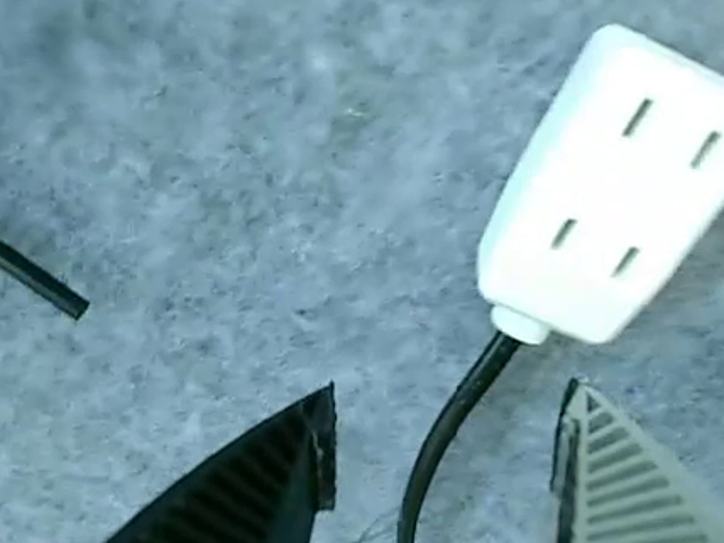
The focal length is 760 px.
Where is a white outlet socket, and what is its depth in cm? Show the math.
Pixel: (625, 186)
Opposite edges: (523, 151), (691, 248)
Size in the image = sqrt((691 - 523)**2 + (248 - 151)**2) = 194 px
True size ~ 3.3 cm
Distance from the camera = focal length * true size / size in the image = 760 * 3.3 / 194 = 12.9 cm
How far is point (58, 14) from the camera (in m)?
0.13
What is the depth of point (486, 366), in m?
0.16
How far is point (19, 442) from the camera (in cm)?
18.7
